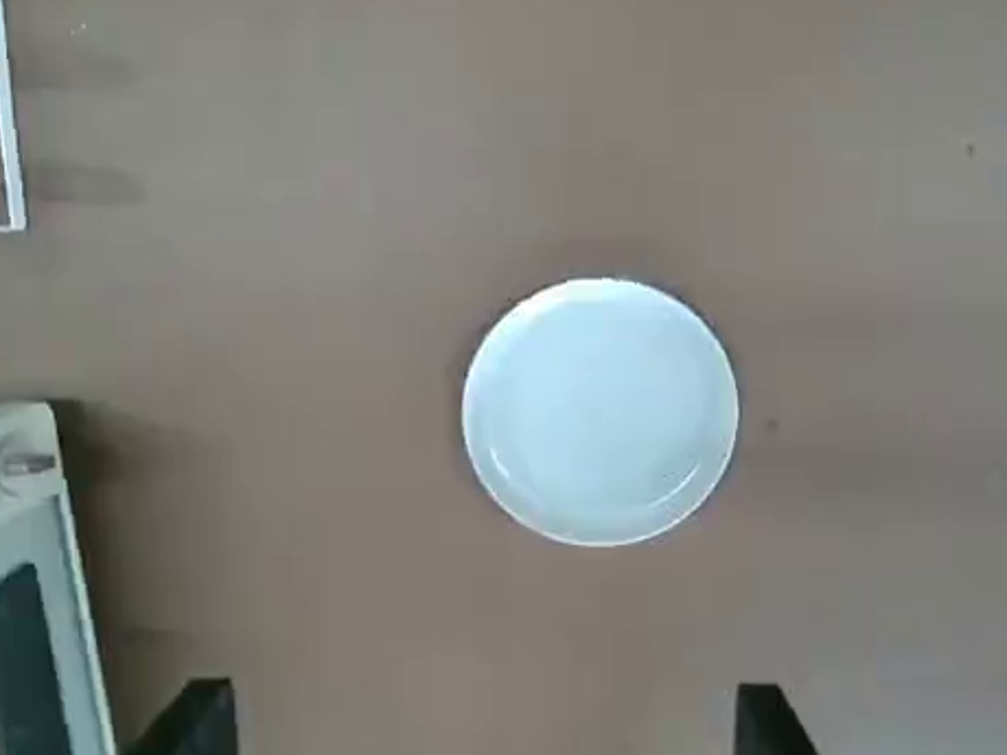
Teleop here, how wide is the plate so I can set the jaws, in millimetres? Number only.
186

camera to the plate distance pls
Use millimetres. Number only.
581

